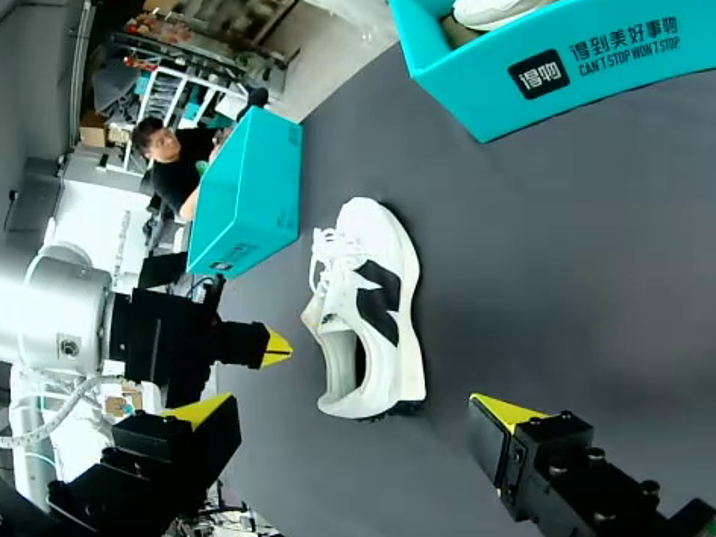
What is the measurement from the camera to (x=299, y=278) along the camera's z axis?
1.964ft

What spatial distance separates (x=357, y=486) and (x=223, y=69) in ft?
11.88

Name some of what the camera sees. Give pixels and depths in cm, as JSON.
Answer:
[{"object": "shoebox", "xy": [558, 56], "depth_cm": 20.4}, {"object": "shoe", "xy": [369, 314], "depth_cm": 34.2}]

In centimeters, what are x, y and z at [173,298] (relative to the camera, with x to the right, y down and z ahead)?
(-17.2, 2.6, 26.2)

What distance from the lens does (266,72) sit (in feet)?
9.55

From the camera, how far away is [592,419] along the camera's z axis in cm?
21.1

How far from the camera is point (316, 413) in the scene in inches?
19.69

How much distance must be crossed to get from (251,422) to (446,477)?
0.53 meters

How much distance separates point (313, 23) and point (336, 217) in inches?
145.00

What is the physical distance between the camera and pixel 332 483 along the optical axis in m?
0.44

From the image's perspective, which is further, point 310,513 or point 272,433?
point 272,433

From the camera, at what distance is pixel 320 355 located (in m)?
0.52

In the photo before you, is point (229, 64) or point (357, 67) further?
point (229, 64)

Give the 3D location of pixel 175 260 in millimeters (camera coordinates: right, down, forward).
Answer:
(-895, -50, 1382)

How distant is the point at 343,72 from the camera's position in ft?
7.07

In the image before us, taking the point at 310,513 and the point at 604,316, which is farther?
the point at 310,513

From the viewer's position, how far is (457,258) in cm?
35.9

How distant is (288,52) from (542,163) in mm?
3941
